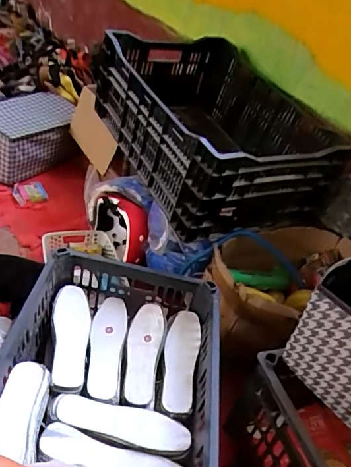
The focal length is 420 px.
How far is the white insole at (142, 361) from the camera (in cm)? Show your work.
Endpoints: (150, 302), (134, 406)
True span ≈ 19.9 cm
Span in the image = √((150 - 134)² + (406 - 302)²) = 105 px
Depth = focal length · true span / span in the image = 420 · 19.9 / 105 = 79.6 cm
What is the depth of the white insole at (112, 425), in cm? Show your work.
Endpoints: (50, 409), (191, 441)
True span ≈ 23.6 cm
Span in the image = √((191 - 50)² + (441 - 409)²) = 145 px
Depth = focal length · true span / span in the image = 420 · 23.6 / 145 = 68.4 cm
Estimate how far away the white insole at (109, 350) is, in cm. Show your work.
Endpoints: (113, 296), (101, 401)
True span ≈ 20.2 cm
Span in the image = √((113 - 101)² + (401 - 296)²) = 106 px
Depth = focal length · true span / span in the image = 420 · 20.2 / 106 = 80.0 cm
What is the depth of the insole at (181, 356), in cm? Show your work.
Endpoints: (187, 310), (172, 415)
True span ≈ 20.3 cm
Span in the image = √((187 - 172)² + (415 - 310)²) = 106 px
Depth = focal length · true span / span in the image = 420 · 20.3 / 106 = 80.4 cm
